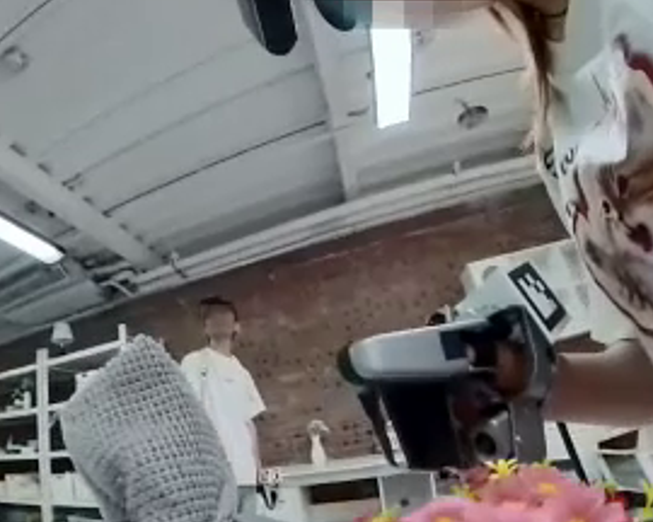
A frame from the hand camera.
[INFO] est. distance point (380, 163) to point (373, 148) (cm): 22
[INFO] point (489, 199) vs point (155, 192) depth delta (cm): 71
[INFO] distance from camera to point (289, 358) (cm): 304
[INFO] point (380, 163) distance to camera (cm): 323
